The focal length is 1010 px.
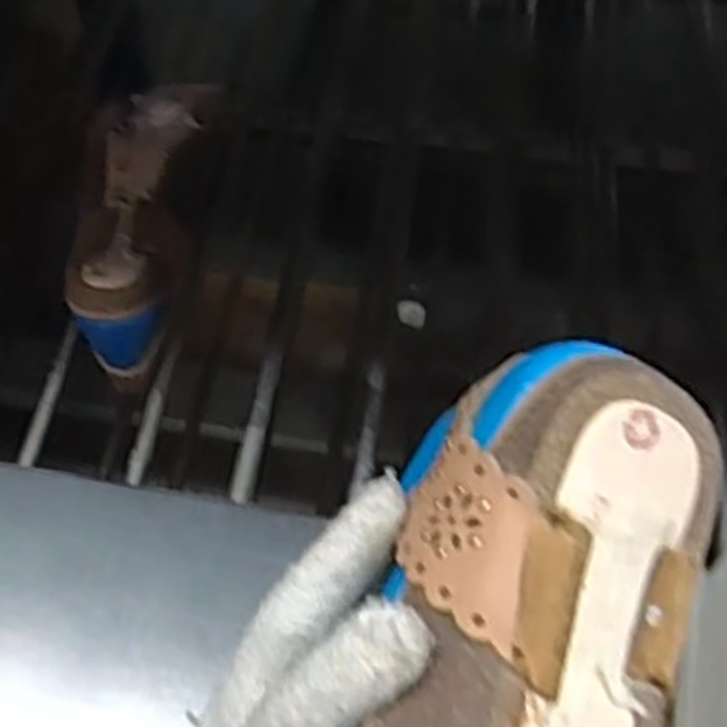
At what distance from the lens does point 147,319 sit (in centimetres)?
59.7

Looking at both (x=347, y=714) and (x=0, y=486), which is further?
(x=0, y=486)

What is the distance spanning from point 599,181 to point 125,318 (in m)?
0.59

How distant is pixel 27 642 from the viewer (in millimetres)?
463

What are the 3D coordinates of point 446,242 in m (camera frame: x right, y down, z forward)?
(0.080, -0.123, 1.059)

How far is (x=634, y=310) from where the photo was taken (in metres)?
1.03

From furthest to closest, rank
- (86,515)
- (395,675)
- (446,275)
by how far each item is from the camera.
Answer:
(446,275), (86,515), (395,675)

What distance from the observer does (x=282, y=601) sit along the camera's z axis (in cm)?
28.5

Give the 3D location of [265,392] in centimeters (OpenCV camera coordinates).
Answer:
(-6.0, 1.7, 60.8)

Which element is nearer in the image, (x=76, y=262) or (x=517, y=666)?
(x=517, y=666)

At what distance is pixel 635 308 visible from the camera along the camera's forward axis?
1.03m

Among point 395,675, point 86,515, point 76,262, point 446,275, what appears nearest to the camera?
point 395,675

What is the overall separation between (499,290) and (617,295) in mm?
112

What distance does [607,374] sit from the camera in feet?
0.90

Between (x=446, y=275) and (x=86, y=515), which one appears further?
(x=446, y=275)

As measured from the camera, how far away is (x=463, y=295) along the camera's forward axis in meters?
1.07

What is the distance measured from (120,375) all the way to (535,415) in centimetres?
38.4

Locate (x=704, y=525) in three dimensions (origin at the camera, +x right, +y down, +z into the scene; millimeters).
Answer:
(85, 42, 278)

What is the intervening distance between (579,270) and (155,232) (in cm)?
54.5

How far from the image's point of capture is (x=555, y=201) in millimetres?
1042

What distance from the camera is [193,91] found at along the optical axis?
698mm

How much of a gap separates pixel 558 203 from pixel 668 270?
0.396 ft
